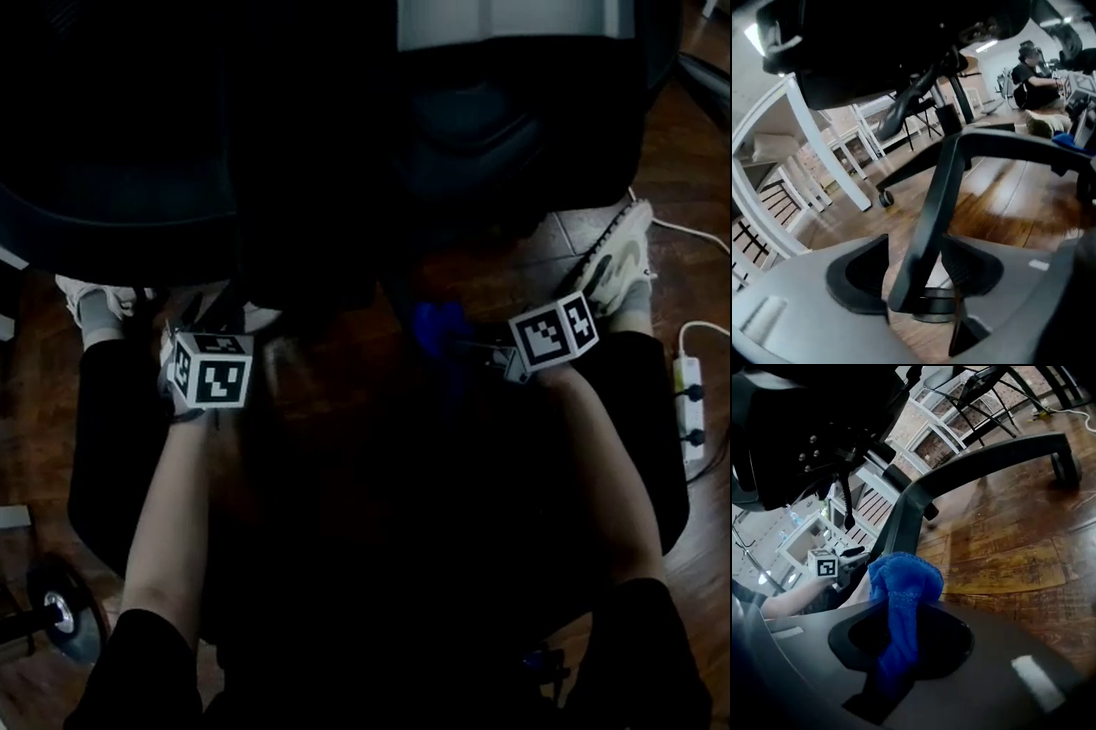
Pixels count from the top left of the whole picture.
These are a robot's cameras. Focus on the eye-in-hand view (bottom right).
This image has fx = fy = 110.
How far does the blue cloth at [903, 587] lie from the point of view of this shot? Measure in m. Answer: about 0.095 meters
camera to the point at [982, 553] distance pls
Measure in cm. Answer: about 18.3 centimeters
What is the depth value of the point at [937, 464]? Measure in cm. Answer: about 208.8 centimeters
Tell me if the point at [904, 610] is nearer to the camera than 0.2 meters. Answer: yep
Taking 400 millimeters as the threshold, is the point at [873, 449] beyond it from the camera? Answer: nope
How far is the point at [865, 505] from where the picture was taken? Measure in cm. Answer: about 253.3 centimeters
